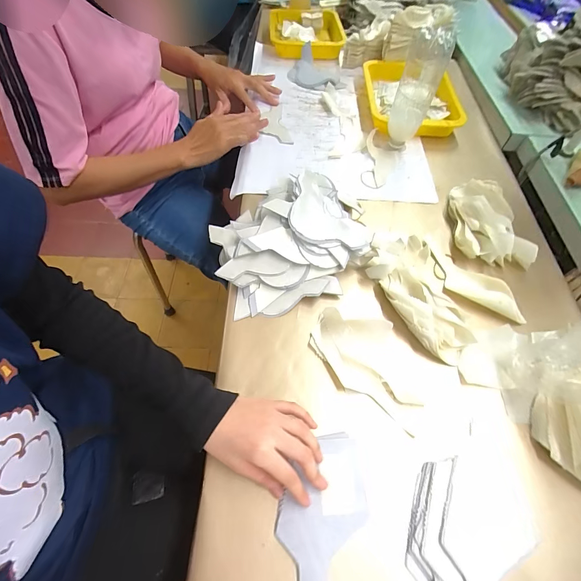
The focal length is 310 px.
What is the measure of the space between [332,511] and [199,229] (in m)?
0.647

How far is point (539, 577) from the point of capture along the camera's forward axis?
1.008 feet

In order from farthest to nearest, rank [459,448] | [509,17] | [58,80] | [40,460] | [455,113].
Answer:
[509,17], [455,113], [58,80], [459,448], [40,460]

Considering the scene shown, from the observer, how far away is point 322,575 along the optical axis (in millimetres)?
300

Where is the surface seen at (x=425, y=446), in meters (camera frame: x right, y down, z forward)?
(0.157, 0.182, 0.365)

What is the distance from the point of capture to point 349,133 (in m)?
0.647

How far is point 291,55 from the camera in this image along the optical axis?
2.460ft

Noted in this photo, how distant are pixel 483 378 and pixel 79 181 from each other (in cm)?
70.0

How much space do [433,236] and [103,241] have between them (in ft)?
4.433

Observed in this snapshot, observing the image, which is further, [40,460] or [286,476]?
[286,476]

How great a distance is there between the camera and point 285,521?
322 millimetres

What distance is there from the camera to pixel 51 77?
474 mm

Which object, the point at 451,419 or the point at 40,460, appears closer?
the point at 40,460

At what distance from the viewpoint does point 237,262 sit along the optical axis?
0.450 m

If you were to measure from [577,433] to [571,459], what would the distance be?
2.8 centimetres

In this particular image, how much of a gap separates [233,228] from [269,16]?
2.503ft

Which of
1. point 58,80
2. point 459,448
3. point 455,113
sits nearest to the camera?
point 459,448

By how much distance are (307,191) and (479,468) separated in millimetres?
411

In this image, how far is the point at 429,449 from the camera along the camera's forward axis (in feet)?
1.193

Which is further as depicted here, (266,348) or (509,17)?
(509,17)

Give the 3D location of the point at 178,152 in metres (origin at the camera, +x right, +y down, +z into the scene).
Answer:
(-0.214, -0.263, 0.598)

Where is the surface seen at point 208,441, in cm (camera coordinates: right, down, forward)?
(-8.4, 15.4, 32.2)

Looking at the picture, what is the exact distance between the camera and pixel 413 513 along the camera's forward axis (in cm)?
32.9
